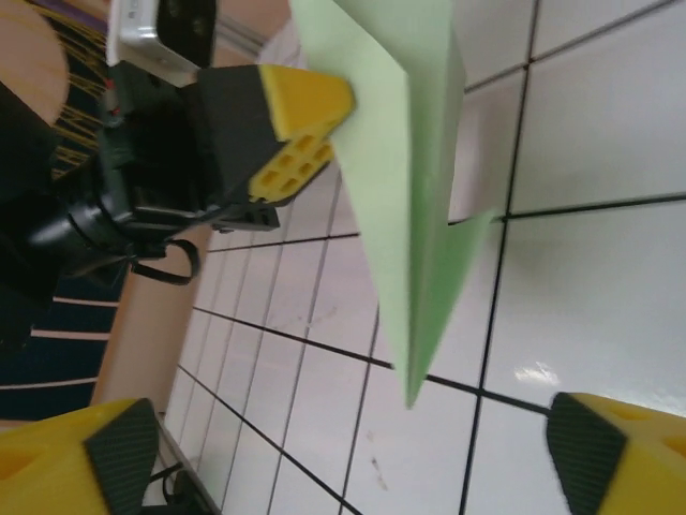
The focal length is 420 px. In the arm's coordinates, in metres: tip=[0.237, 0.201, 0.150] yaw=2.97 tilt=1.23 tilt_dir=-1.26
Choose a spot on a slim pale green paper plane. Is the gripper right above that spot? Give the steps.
Slim pale green paper plane: pixel (393, 47)
Spot straight below the gripper: (639, 451)
Error right in the picture ~ 0.003 m
Error up in the picture ~ 0.153 m
Picture right, in the arm's axes = (cos(yaw), sin(yaw)) = (cos(2.97), sin(2.97)) = (-0.985, 0.171)
Picture up, in the arm's axes = (-sin(yaw), cos(yaw)) = (-0.171, -0.985)
Move = error right * picture right + error up * picture up = 0.003 * (-0.985, 0.171) + 0.153 * (-0.171, -0.985) = (-0.029, -0.150) m
Target = tip + move = (0.237, 0.201) + (-0.029, -0.150) = (0.208, 0.051) m
Distance to move = sqrt((-0.029)**2 + (-0.150)**2) = 0.153 m
Lined up (within 0.02 m)? 0.153 >= 0.02, so no
